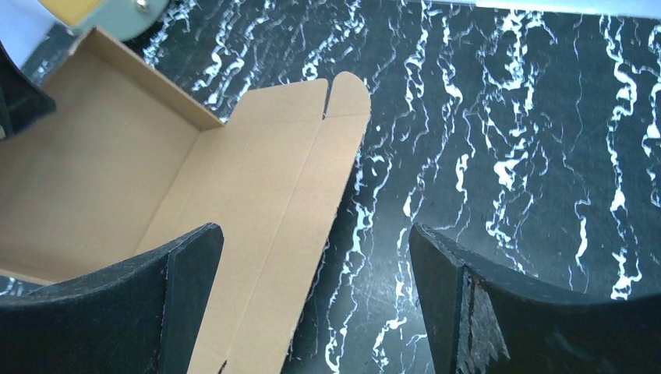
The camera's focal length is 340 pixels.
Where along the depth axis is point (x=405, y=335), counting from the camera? 36.8 cm
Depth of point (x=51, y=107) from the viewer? 32.1 cm
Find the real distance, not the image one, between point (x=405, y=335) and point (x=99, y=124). 42.5 cm
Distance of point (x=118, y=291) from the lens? 7.7 cm
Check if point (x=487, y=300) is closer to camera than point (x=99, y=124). yes
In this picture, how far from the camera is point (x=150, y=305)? 9.0 cm
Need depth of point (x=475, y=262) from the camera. 9.7 cm
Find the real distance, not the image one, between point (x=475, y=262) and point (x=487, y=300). 2.0 cm
